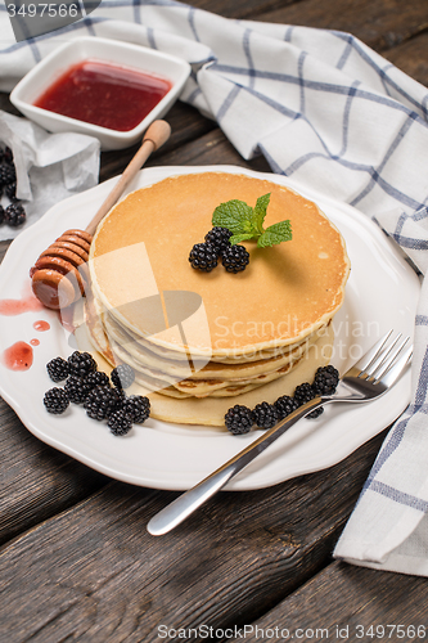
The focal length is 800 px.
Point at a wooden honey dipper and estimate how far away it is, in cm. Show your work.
Location: (76, 243)
Endpoints: (41, 302), (165, 121)
Size in pixels = sqrt((165 - 41)**2 + (302 - 121)**2) = 219 px
Physical size ~ 12.5 cm
Distance from the camera = focal length * physical size / size in pixels = 800 * 12.5 / 219 = 45.7 cm
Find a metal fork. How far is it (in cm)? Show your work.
Location: (347, 390)
Endpoints: (149, 529), (409, 344)
Size in pixels = sqrt((409 - 149)**2 + (529 - 344)**2) = 319 px
Physical size ~ 17.2 cm
Distance from the camera = focal length * physical size / size in pixels = 800 * 17.2 / 319 = 43.1 cm
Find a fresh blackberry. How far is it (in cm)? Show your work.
Location: (305, 398)
Endpoints: (300, 385), (316, 417)
Size in pixels = sqrt((316 - 300)**2 + (417 - 385)**2) = 36 px
Physical size ~ 2.0 cm
Distance from the camera = focal length * physical size / size in pixels = 800 * 2.0 / 36 = 44.4 cm
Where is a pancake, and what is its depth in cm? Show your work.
Location: (216, 306)
Endpoints: (90, 293), (339, 304)
Size in pixels = sqrt((339 - 90)**2 + (304 - 293)**2) = 249 px
Physical size ~ 13.6 cm
Distance from the camera = focal length * physical size / size in pixels = 800 * 13.6 / 249 = 43.7 cm
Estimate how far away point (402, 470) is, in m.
0.405
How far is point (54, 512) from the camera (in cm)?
40.7
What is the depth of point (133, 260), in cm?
44.4
